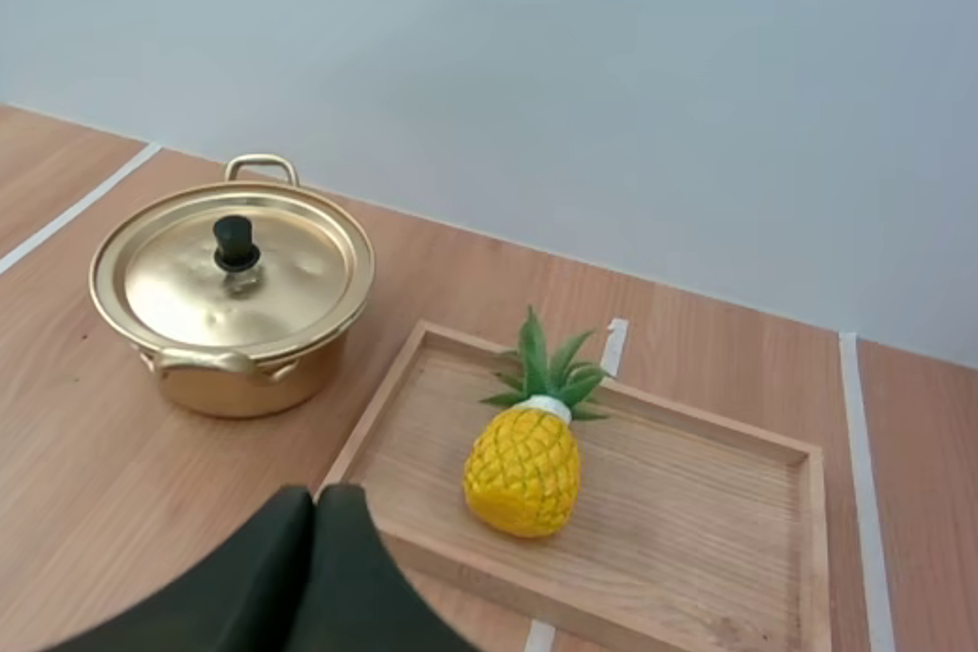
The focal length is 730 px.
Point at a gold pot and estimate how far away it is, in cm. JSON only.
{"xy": [236, 282], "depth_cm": 43.3}
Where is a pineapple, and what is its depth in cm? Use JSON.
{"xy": [523, 463], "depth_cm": 36.2}
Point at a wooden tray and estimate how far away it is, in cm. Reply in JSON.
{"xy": [687, 564], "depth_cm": 38.8}
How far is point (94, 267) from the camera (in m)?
0.433
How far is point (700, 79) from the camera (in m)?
0.475
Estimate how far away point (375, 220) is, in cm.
62.0
